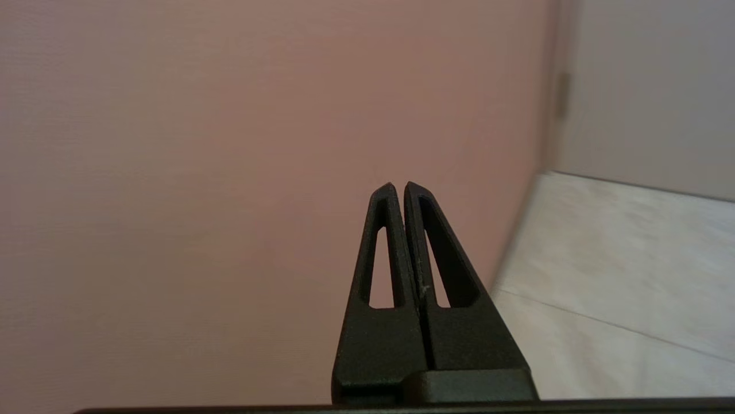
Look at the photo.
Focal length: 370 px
how far is the spot at (641, 215) from the spot at (92, 146) in real life
Round it. -> 118 centimeters
depth from camera for the spot at (720, 196)
Round it. -> 97 centimeters
Looking at this photo, what's the depth of the spot at (92, 146)? Round it. -> 18 centimeters
distance the spot at (596, 265) and the spot at (720, 196)
Round it. -> 41 centimeters
How much distance lies between the spot at (483, 128) and the spot at (202, 111), point to point? Round it. -> 49 centimeters
